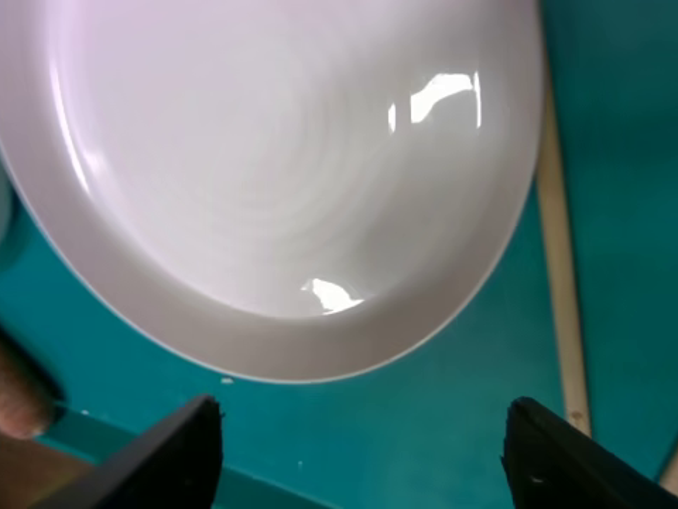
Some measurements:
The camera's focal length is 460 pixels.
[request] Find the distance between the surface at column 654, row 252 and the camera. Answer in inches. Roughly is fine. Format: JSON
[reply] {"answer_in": 5}
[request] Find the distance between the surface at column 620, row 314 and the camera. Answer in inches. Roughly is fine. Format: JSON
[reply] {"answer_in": 5}
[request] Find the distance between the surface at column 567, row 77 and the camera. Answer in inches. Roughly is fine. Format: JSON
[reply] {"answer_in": 5}
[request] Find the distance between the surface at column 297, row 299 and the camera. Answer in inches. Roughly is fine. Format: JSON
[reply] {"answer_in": 7}
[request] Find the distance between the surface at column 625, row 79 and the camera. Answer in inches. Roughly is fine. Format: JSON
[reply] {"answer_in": 4}
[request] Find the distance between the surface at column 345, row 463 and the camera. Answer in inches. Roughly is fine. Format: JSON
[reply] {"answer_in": 8}
